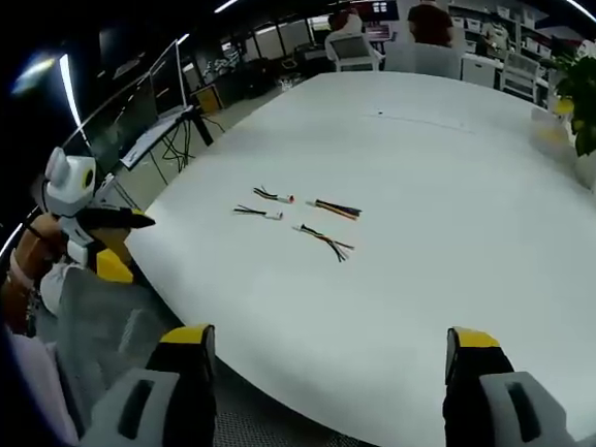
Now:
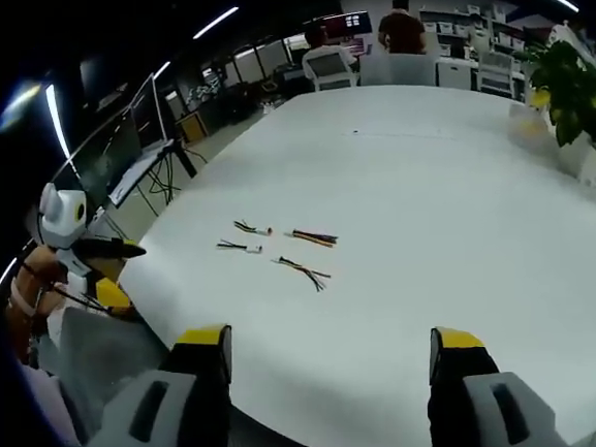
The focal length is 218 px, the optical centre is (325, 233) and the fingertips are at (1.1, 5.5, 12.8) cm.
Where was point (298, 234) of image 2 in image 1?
[321, 204]
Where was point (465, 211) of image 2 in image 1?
[484, 203]
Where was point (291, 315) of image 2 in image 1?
[310, 284]
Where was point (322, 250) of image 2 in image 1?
[346, 221]
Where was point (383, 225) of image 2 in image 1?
[407, 204]
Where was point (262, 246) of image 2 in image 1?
[283, 213]
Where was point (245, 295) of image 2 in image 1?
[261, 262]
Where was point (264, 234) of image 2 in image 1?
[286, 202]
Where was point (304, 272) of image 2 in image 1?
[326, 241]
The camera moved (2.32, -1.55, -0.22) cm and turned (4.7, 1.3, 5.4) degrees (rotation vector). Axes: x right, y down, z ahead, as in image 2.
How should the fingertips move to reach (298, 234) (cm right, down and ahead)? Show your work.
Match in image 1: (321, 204)
Lens distortion: small
With the camera's turn undone = (321, 204) rotated by (-4.7, -1.3, -5.4) degrees = (314, 223)
Shift in x = 314 − 298 = 16 px
Pixels from centre = 314 − 325 = -11 px
Depth = (focal length × move right − pixels from centre × move ahead) ÷ shift = (218 × 2.32 − (-11) × (-0.22)) ÷ 16 = (505.76 − 2.42) ÷ 16 = 503.34 ÷ 16 = 31.5 cm
Right of the camera = (x − centre x) × depth ÷ focal length = (298 − 325) × 31.5 ÷ 218 = -3.9 cm
Down from the camera = (y − centre y) × depth ÷ focal length = (234 − 233) × 31.5 ÷ 218 = 0.1 cm
From the fingertips = (right, down, depth) − fingertips = (-3.9, 0.1, 31.5) − (1.1, 5.5, 12.8) = (-5.0, -5.4, 18.7) cm
Would closing now pinch that exact spot? no
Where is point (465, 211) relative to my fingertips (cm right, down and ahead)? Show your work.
Match in image 1: (484, 203)
Lens distortion: too large to triangulate
Estimated depth ≈ 27.2 cm
Right of the camera ≈ 20.6 cm
Down from the camera ≈ -3.3 cm
From the fingertips = (right, down, depth) − fingertips = (20.6, -3.3, 27.2) − (1.1, 5.5, 12.8) = (19.5, -8.8, 14.4) cm
Would closing now pinch that exact spot? no
